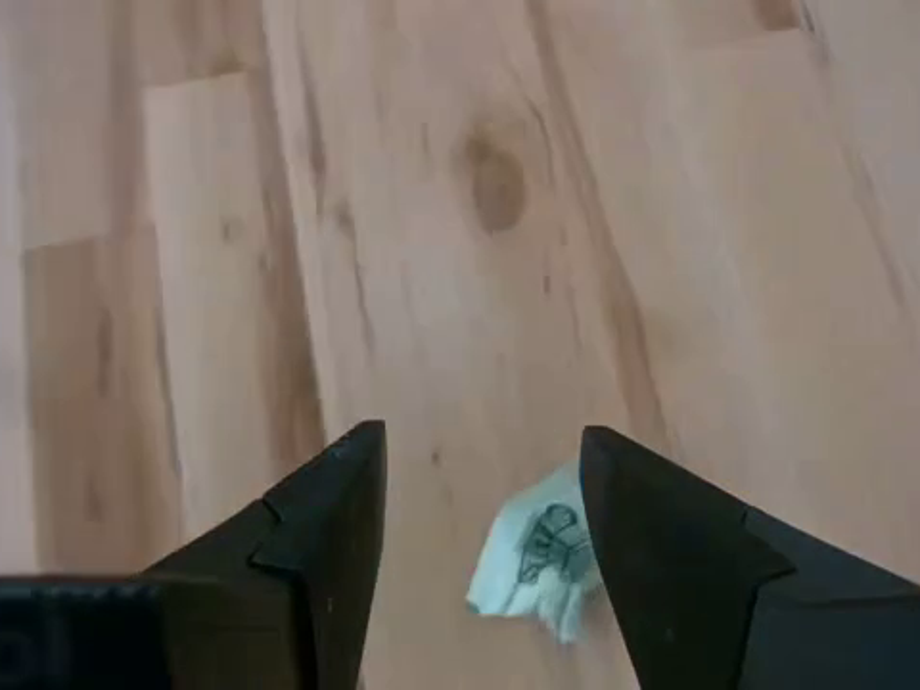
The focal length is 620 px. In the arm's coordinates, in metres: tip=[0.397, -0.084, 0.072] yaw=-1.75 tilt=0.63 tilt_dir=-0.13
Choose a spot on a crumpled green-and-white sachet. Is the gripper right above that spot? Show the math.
Crumpled green-and-white sachet: at (537, 570)
Where the gripper would land: (482, 486)
Error right in the image ≈ 0.014 m
Error up in the image ≈ -0.024 m
Image right, in the arm's axes = (cos(yaw), sin(yaw)) = (cos(-1.75), sin(-1.75)) = (-0.178, -0.984)
Image up, in the arm's axes = (-sin(yaw), cos(yaw)) = (0.984, -0.178)
Move = error right · image right + error up · image up = 0.014 · (-0.178, -0.984) + (-0.024) · (0.984, -0.178) = (-0.026, -0.010) m
Goal = tip + move = (0.397, -0.084) + (-0.026, -0.010) = (0.371, -0.094) m
Length of the move = √((-0.026)² + (-0.010)²) = 0.028 m
Lined up (within 0.02 m)? 0.028 ≥ 0.02, so no
